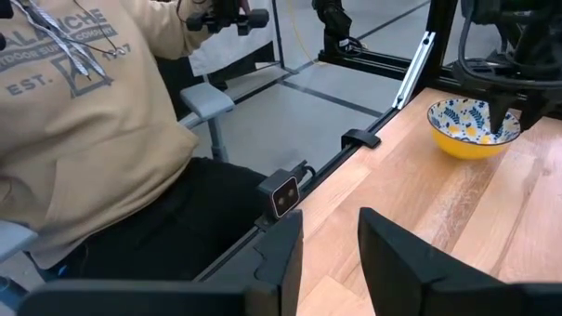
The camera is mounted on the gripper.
What lateral correction lines the TCP up with the bowl at x=474, y=145?
About 22.9 centimetres right.
How deep is the bowl at x=474, y=145 relative to the fingertips, in the gripper's pointing direction?
Something like 30.2 centimetres.
